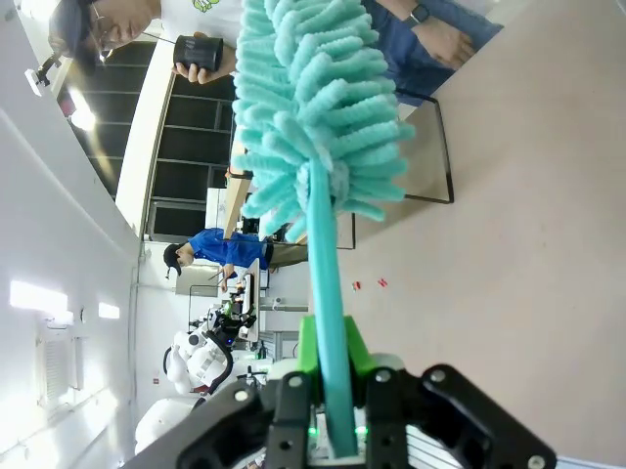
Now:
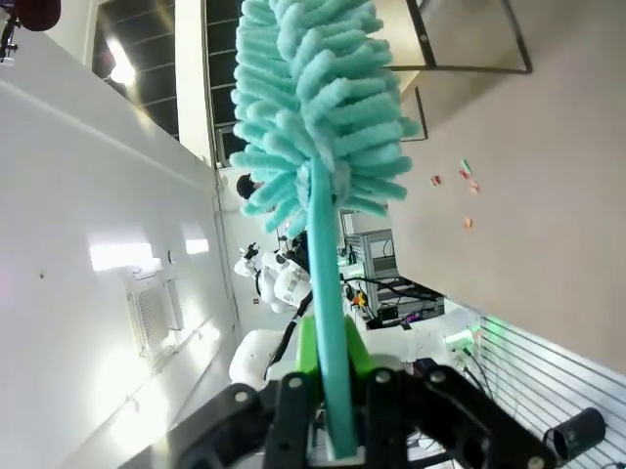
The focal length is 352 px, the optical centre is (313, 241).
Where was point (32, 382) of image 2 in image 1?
out of view
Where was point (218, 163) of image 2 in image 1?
[146, 235]
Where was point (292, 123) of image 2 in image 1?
moved
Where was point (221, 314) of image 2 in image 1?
[120, 386]
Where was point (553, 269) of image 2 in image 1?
[449, 363]
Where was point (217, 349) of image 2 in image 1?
[113, 417]
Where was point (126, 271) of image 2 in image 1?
[40, 315]
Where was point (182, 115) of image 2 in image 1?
[123, 179]
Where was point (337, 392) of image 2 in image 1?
moved
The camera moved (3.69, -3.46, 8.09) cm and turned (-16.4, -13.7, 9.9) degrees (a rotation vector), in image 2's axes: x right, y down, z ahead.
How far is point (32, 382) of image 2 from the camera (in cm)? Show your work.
In image 1: out of view, so can't triangulate
Depth ~ 131.0 cm
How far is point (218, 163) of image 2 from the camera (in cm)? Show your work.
In image 1: (146, 235)
Lens distortion: too large to triangulate
Depth ~ 605.6 cm
